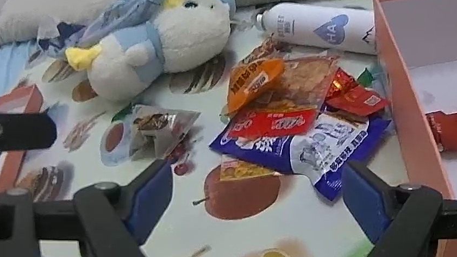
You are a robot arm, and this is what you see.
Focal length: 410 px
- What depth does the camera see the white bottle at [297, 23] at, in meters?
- I'd say 0.568m.
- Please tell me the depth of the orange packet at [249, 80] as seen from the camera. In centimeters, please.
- About 49.0cm from the camera.
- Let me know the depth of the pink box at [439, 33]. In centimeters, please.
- Roughly 46.8cm from the viewpoint.
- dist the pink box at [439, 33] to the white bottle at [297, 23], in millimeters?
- roughly 199mm
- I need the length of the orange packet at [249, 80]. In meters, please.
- Maybe 0.078m.
